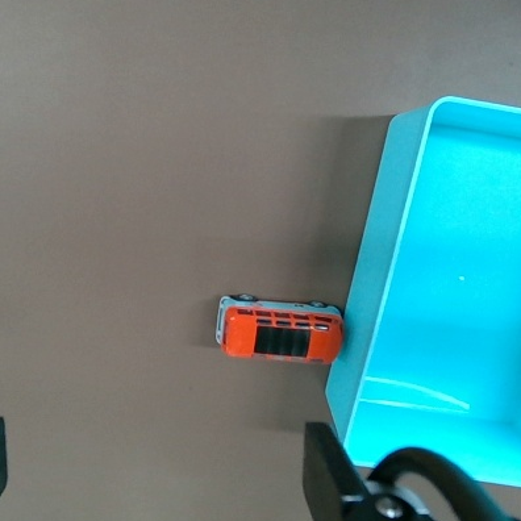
**Determine the length of the bus seen at (x=282, y=330). (Unit: mm) A rough figure will do. Tell me briefly.**
120 millimeters.

**If you stretched a string from the blue box seen at (x=480, y=309) straight to the bus seen at (x=282, y=330), how long would it be? (Unit: mm) A rough figure will do. Tell me briefly.**
224 millimeters or so.

**How far should the jaws open to grab the bus seen at (x=282, y=330)? (Unit: mm) A rough figure will do. Tell me briefly.**
Around 57 millimeters, I'd say.

**What's the camera's distance to the blue box seen at (x=480, y=309)? (Unit: mm) A rough figure will do. Tell me briefly.**
Depth: 526 millimeters.

**What depth does the camera see the bus seen at (x=282, y=330) at? (Unit: mm) A rough figure will do. Answer in a sentence.**
The depth is 473 millimeters.

